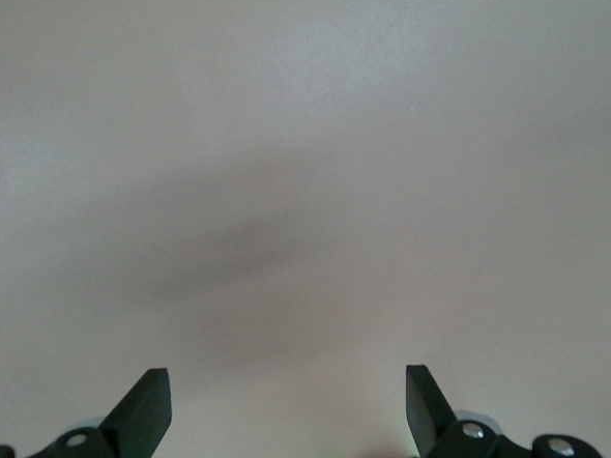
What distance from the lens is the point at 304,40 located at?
474 millimetres

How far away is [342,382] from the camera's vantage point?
2.041ft

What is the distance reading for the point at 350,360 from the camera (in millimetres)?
610

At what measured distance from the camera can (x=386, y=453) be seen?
0.668 metres

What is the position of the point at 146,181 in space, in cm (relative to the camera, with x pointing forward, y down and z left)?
(52.0, -6.1, 20.5)

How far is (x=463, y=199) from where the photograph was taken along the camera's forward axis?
1.764ft

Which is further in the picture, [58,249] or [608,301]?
[608,301]

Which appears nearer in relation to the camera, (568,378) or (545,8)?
(545,8)

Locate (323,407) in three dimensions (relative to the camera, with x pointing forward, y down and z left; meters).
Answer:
(0.635, 0.284, -0.029)

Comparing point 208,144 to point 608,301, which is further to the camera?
point 608,301

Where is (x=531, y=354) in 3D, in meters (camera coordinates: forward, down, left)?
(0.616, 0.197, -0.355)

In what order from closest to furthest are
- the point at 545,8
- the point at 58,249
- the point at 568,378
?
1. the point at 545,8
2. the point at 58,249
3. the point at 568,378

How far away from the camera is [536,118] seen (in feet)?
1.664

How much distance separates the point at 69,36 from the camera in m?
0.467

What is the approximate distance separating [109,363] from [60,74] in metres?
0.403

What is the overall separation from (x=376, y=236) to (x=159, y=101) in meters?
0.327

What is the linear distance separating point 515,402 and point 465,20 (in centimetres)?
58.1

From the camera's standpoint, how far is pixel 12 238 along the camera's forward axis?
0.538 m

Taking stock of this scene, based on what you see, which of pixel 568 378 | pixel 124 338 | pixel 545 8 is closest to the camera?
pixel 545 8

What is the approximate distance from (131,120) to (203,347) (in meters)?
0.331

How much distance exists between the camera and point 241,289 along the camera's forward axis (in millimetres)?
570

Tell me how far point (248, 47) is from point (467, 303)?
0.462 meters

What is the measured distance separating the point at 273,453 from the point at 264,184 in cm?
44.9
